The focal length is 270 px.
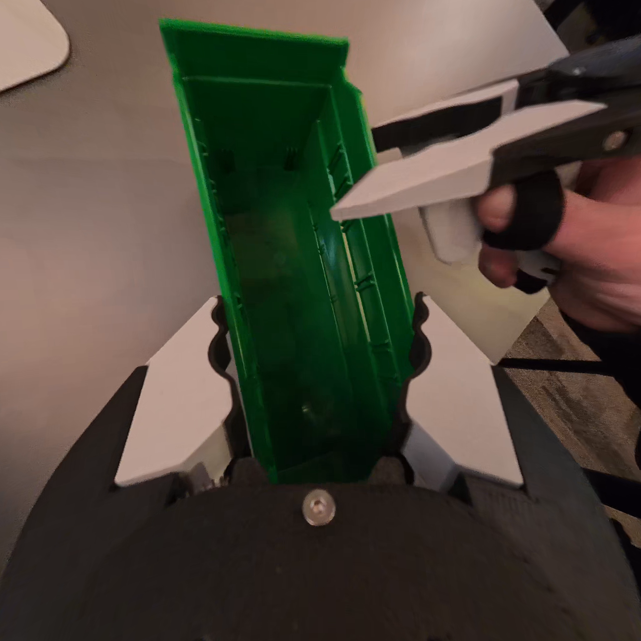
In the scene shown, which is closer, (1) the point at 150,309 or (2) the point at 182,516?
(2) the point at 182,516

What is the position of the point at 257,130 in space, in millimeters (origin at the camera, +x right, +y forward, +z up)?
(-48, 205, 145)

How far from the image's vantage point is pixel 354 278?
0.197m

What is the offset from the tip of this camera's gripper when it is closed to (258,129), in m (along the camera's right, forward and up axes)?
(-0.047, 0.053, 0.130)

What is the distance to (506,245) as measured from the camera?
0.124 metres

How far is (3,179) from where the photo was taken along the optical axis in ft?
0.642

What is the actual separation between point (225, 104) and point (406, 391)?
21.4 cm

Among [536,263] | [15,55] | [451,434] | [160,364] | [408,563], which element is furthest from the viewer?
[15,55]

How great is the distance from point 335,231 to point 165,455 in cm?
18.3

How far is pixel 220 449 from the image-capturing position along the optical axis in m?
0.068

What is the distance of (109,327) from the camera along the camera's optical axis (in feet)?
0.665

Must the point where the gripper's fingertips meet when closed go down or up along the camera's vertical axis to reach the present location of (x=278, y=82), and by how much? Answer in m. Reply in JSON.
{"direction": "up", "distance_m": 0.139}

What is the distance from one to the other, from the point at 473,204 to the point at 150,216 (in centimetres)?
23.2

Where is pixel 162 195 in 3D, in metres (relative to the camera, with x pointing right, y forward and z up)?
(-0.131, 0.223, 0.104)

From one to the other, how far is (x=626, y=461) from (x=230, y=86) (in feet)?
6.693

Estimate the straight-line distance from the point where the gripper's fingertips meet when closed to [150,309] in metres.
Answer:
0.147

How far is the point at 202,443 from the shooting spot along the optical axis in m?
0.063

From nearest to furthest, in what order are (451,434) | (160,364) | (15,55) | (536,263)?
(451,434) → (160,364) → (536,263) → (15,55)

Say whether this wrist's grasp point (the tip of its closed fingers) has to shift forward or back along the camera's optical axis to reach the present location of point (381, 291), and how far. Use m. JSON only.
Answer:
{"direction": "forward", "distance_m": 0.019}

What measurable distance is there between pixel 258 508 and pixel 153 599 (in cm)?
1.7

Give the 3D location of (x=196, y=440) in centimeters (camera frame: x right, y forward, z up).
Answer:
(-3.0, 6.4, -2.9)

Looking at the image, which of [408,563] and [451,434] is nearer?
[408,563]

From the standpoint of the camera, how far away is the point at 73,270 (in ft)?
0.659

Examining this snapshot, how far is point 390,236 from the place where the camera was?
0.510ft

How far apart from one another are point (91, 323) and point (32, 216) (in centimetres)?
8.9

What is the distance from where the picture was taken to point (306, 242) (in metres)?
0.240

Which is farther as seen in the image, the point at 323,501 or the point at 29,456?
the point at 29,456
